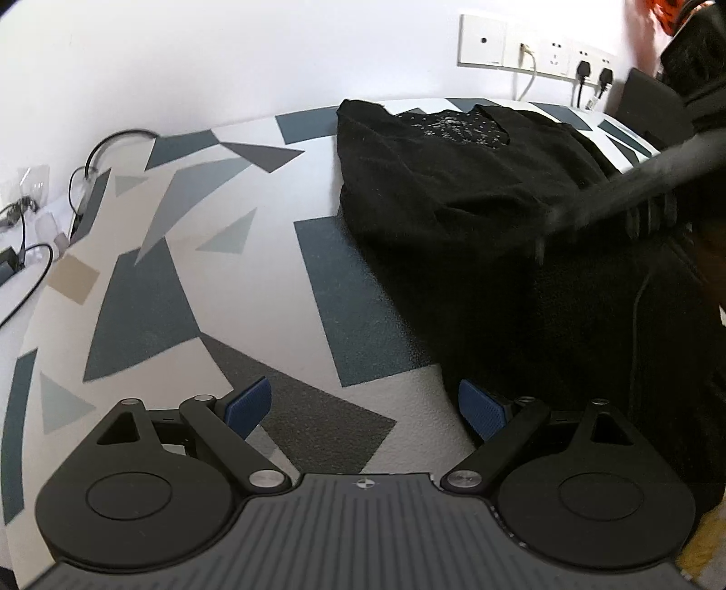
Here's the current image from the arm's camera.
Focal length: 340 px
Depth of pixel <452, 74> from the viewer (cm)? Maybe 43.8cm.
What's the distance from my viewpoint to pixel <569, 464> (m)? Depth: 0.058m.
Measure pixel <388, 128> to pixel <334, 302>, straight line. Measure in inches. That's roughly 9.6in.
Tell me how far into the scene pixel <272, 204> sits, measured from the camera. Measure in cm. Roughly 28.0cm.
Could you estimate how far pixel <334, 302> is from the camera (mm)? I'd estimate 210mm.
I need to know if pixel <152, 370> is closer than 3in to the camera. nope
